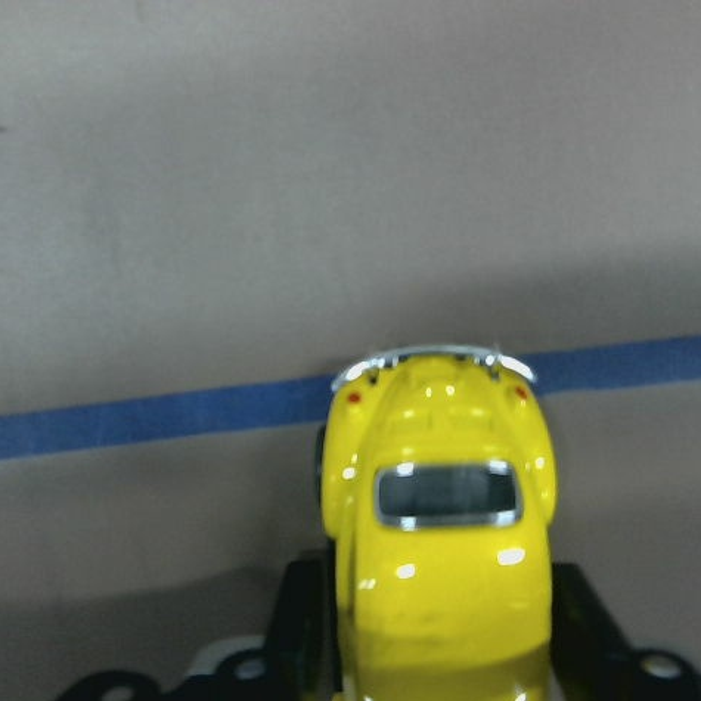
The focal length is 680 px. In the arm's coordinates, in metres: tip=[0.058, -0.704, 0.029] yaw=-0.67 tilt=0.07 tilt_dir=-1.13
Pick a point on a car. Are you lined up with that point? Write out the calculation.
Car: pixel (437, 471)
Where the gripper would land: (430, 601)
Offset right in the image ≈ -0.001 m
Offset up in the image ≈ 0.038 m
Image right, in the arm's axes = (cos(yaw), sin(yaw)) = (cos(-0.67), sin(-0.67)) = (0.784, -0.621)
Image up, in the arm's axes = (-sin(yaw), cos(yaw)) = (0.621, 0.784)
Move = offset right · image right + offset up · image up = -0.001 · (0.784, -0.621) + 0.038 · (0.621, 0.784) = (0.023, 0.030) m
New position = tip + move = (0.058, -0.704) + (0.023, 0.030) = (0.081, -0.674) m
Length of the move = √(0.023² + 0.030²) = 0.038 m
Lined up (within 0.02 m)? 0.038 ≥ 0.02, so no
